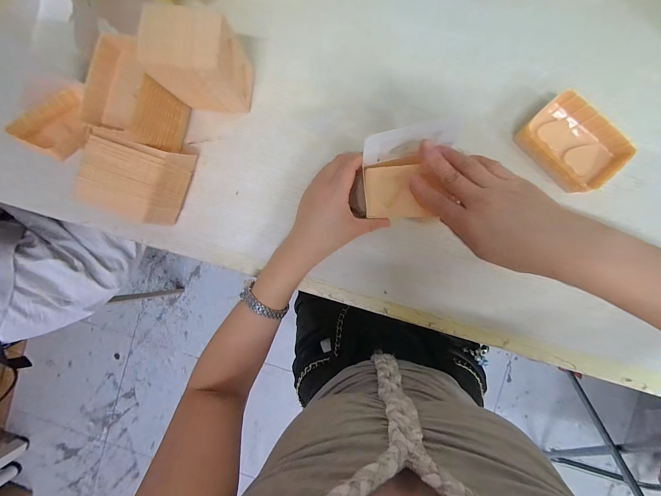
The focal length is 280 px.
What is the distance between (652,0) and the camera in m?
0.323

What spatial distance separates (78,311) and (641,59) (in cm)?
102.8

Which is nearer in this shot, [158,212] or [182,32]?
[182,32]

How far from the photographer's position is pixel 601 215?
336 millimetres

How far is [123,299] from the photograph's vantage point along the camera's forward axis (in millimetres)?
1173

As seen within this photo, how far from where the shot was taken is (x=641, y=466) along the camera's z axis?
101.2 cm

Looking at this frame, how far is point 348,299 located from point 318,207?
0.128 m

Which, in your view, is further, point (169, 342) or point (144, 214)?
point (169, 342)

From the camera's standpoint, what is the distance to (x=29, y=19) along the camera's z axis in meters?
0.383

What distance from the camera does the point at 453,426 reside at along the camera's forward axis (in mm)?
234

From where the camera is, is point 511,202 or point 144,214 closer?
point 511,202

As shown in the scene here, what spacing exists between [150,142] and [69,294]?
498mm

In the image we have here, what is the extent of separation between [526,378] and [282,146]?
119.2 centimetres

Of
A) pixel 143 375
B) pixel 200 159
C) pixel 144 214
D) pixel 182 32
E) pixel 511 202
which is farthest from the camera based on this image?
pixel 143 375

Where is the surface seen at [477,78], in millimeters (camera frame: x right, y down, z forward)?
(182, -210, 349)

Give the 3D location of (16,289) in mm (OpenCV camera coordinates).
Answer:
(-595, 78, 534)

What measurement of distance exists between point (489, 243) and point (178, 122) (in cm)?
38.0

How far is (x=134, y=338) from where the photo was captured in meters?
1.175

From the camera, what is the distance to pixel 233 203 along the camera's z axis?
1.227 ft

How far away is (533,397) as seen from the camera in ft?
3.374

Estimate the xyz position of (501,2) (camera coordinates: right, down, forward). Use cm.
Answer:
(20.4, -29.4, 33.6)

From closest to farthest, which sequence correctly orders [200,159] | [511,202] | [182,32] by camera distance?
[511,202]
[182,32]
[200,159]

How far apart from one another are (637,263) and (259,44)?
0.451m
